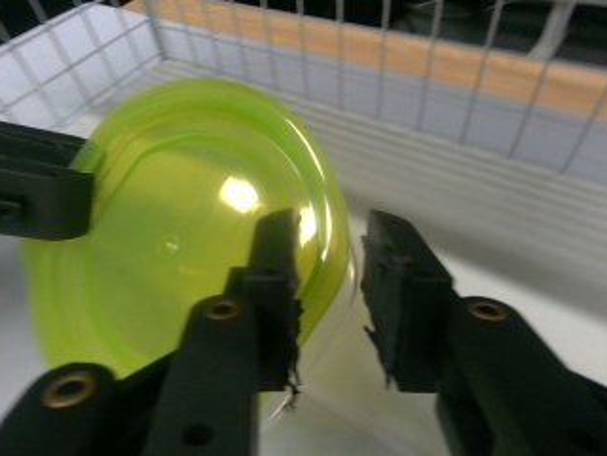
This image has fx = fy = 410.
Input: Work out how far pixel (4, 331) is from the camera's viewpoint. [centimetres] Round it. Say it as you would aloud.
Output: Nineteen centimetres
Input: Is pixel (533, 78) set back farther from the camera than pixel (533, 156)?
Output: Yes
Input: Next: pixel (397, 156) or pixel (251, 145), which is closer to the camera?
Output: Pixel (251, 145)
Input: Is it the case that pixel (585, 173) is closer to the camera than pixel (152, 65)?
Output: Yes
